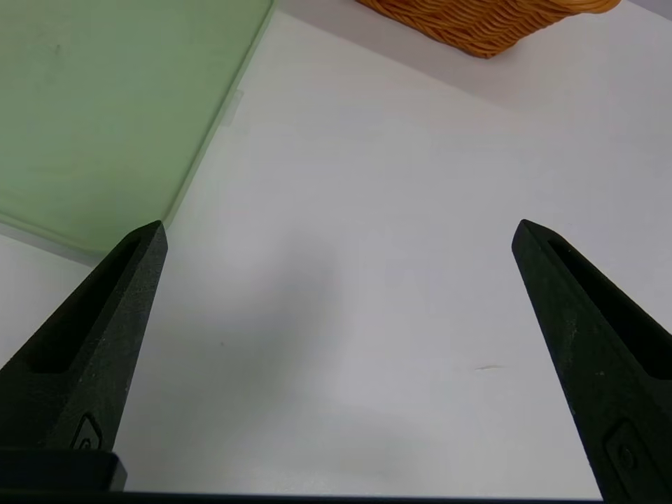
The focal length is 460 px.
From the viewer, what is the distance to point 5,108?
0.773ft

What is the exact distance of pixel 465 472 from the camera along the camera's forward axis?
24.2 cm

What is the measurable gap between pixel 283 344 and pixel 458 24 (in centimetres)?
26.8

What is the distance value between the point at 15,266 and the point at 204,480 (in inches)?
5.46

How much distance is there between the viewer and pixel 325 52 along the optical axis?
32.5 cm

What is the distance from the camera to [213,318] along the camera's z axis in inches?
9.13

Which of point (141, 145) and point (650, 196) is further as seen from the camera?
point (650, 196)

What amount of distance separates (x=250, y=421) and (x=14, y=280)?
0.442 feet

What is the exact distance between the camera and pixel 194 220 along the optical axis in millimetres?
249

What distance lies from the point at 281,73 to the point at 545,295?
0.252 m

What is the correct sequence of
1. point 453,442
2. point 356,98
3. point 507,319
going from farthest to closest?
1. point 356,98
2. point 507,319
3. point 453,442

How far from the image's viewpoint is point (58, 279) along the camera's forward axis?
0.215 metres

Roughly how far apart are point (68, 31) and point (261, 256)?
185 mm

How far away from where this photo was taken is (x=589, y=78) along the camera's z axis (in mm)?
402

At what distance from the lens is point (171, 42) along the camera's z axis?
0.936ft

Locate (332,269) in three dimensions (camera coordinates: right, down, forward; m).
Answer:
(-0.002, 0.010, 0.263)

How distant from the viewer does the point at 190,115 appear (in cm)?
27.0

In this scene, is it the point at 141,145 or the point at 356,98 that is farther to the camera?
the point at 356,98

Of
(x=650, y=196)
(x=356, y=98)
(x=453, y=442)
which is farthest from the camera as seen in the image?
(x=650, y=196)

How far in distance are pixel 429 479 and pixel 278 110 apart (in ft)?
0.761

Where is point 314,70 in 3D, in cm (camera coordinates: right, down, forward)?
(-1.5, -12.6, 31.5)

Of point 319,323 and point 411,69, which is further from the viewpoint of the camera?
point 411,69

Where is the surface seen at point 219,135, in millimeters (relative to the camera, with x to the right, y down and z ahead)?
(-72, -71, 273)
